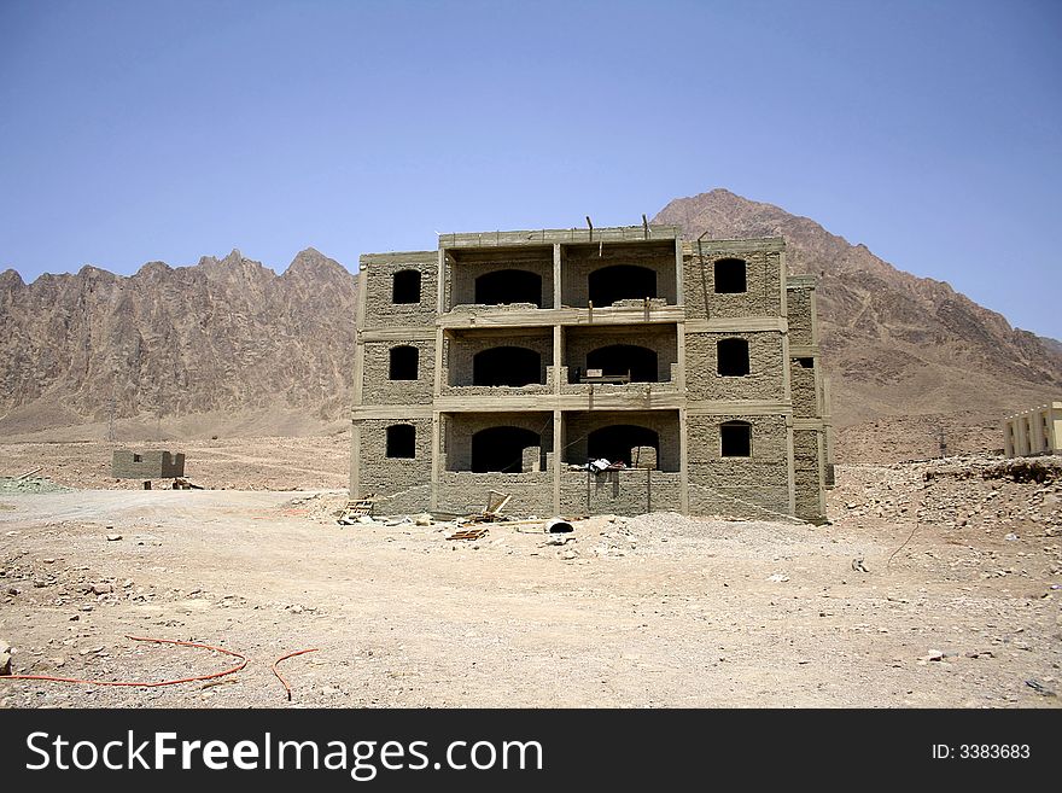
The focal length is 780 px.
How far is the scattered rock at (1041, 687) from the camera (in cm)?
653.3
